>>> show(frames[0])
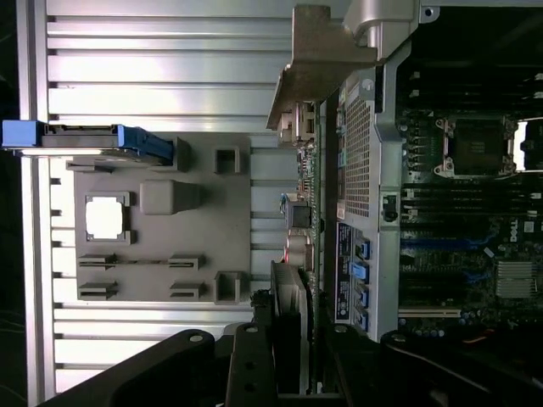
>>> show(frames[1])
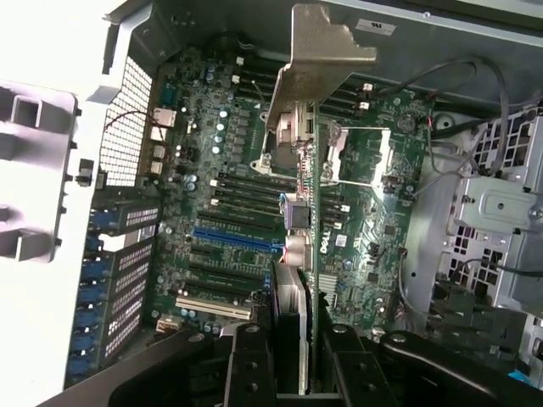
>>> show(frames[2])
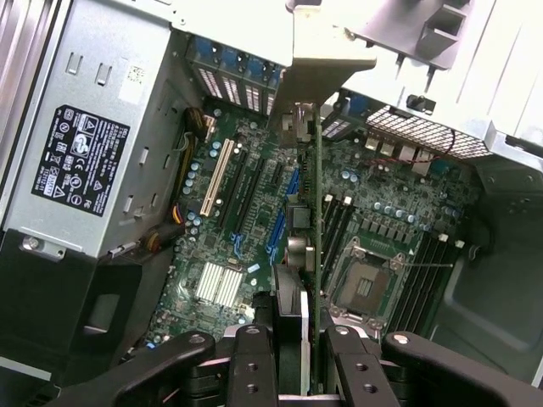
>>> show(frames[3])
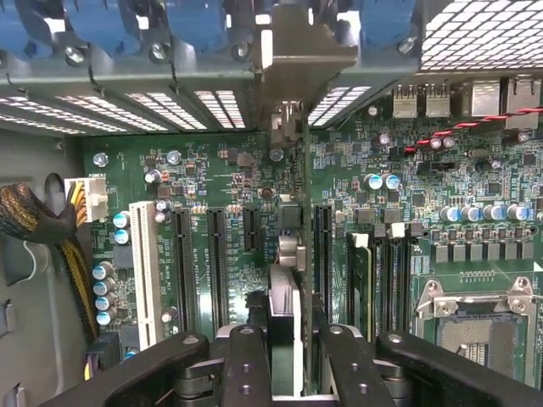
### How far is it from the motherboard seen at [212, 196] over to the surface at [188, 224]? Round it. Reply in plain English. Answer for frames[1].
Approximately 5cm.

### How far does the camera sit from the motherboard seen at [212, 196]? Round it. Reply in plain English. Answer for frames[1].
That's 38cm.

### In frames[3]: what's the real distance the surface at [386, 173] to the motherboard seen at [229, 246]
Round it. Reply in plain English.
approx 10cm

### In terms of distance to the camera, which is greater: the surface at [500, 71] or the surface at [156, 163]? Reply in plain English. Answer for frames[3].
The surface at [156, 163] is further.

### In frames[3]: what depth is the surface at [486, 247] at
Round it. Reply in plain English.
The depth is 20cm.

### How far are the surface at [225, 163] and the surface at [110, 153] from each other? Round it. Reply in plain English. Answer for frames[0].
About 14cm, straight-line.

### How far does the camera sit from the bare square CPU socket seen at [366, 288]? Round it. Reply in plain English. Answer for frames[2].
It's roughly 38cm from the lens.

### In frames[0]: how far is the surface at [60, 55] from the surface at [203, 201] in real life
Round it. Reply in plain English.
That's roughly 26cm.

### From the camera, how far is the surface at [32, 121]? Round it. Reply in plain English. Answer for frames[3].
Depth: 13cm.

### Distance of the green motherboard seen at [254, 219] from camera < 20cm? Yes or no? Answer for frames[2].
No

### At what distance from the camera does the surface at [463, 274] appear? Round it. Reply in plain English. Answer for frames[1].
It's about 37cm away.

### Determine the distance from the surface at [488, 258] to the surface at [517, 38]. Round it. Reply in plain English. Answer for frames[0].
Straight line: 24cm.

